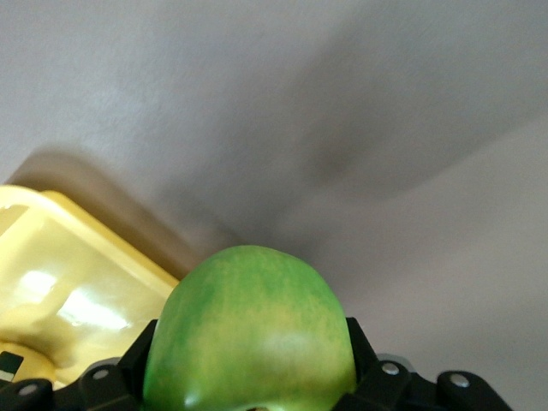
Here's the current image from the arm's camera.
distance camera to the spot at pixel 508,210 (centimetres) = 22.8
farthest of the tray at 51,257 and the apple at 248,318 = tray
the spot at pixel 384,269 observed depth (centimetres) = 27.1
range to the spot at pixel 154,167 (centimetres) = 22.7
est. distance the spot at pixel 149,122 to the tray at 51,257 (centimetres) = 17.0
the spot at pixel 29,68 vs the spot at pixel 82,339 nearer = spot at pixel 29,68
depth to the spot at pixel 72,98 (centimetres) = 20.2
